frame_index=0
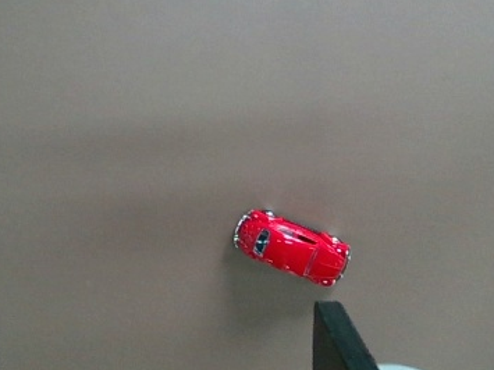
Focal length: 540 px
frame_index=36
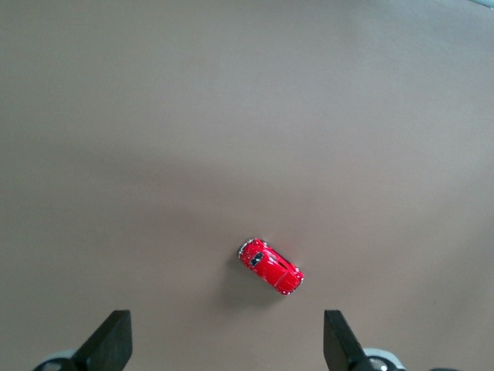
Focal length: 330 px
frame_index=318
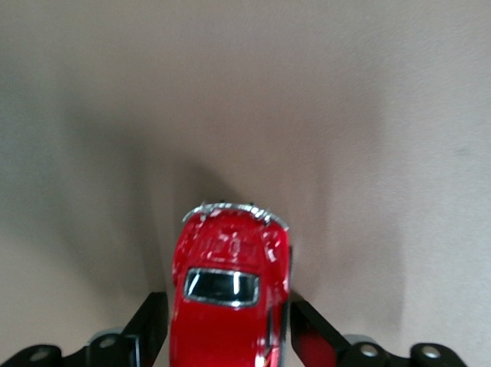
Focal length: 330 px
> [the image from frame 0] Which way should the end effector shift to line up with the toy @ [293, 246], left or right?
Right.
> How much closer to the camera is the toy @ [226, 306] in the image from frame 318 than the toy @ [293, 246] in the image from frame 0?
39 cm.
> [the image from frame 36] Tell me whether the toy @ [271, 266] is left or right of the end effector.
Right.
